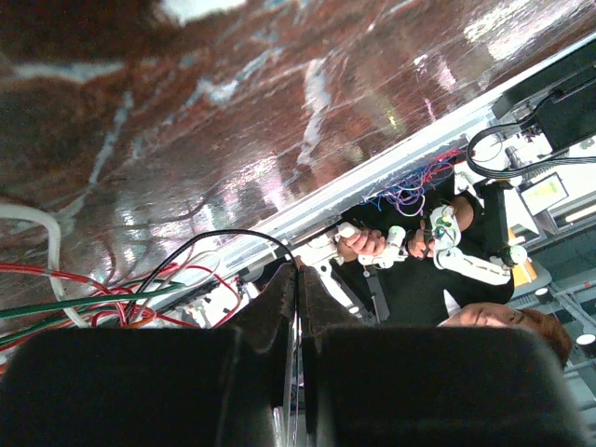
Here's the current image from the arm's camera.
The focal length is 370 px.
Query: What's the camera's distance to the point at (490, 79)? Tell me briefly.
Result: The point at (490, 79) sits about 6.0in away.
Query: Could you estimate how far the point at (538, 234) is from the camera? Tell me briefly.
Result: Its depth is about 119.2in.
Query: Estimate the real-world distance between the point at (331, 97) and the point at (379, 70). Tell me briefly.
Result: About 0.4in apart.
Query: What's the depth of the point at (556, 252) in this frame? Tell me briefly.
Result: Estimated at 122.4in.
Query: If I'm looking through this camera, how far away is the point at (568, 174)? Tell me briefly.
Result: Roughly 120.2in.
